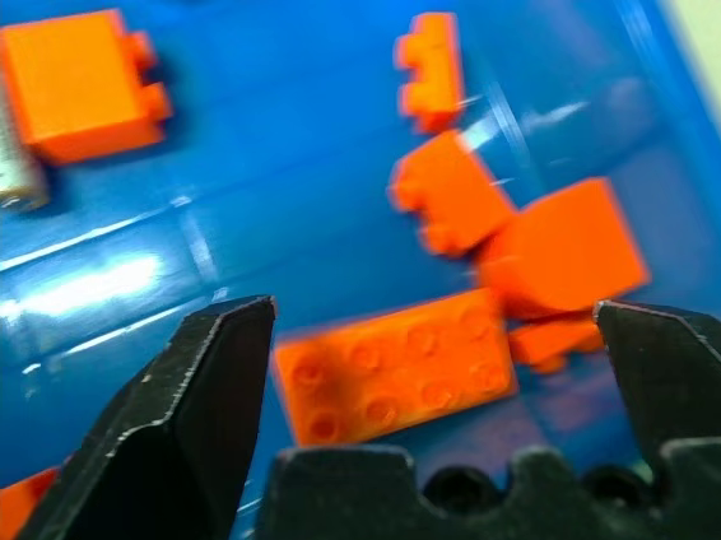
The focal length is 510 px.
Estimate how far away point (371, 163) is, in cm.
14.6
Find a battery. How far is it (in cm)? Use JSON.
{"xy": [23, 190], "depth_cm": 12.3}
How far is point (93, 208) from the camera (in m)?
0.13
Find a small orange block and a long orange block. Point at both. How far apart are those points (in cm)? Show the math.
Small orange block: pixel (442, 184), depth ≈ 13.5 cm
Long orange block: pixel (564, 255), depth ≈ 12.4 cm
Offset in the image plane ≈ 3.5 cm
Depth offset = 13.5 - 12.4 = 1.1 cm
Distance = sqrt(offset in the image plane^2 + depth offset^2) = sqrt(3.5^2 + 1.1^2) = 3.7 cm
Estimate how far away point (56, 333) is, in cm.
12.7
